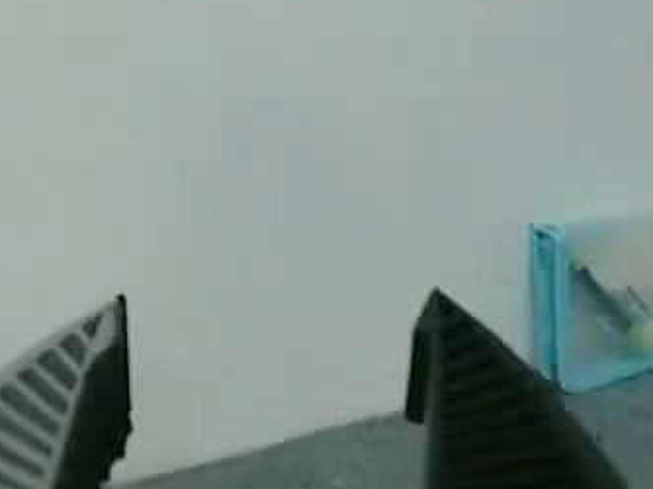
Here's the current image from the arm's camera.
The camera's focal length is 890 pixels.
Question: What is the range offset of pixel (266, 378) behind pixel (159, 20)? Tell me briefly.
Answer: Approximately 13.0 cm.

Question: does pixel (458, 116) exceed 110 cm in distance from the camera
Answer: no

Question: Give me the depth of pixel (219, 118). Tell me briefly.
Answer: Pixel (219, 118) sits about 49.1 cm away.

